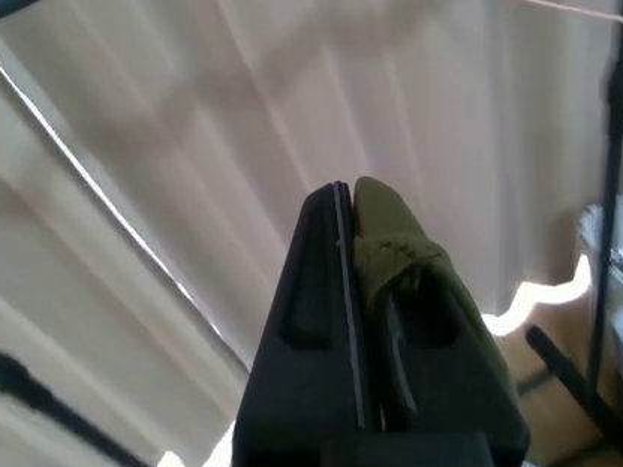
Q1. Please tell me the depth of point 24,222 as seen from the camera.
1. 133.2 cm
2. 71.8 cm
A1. 2. 71.8 cm

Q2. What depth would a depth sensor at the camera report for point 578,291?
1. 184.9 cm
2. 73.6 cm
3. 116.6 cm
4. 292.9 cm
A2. 3. 116.6 cm

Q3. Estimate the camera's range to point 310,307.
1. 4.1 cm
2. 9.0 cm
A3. 2. 9.0 cm

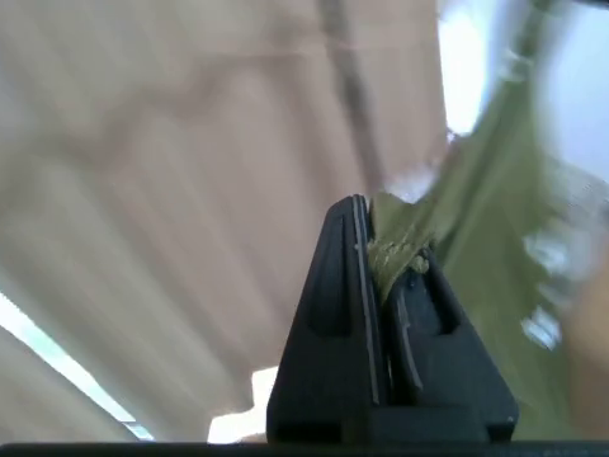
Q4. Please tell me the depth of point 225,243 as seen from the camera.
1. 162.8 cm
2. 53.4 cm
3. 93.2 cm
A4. 3. 93.2 cm

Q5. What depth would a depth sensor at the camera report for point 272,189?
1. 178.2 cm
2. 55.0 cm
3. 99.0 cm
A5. 3. 99.0 cm

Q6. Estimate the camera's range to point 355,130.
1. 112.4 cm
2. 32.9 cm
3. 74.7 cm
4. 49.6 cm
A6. 1. 112.4 cm

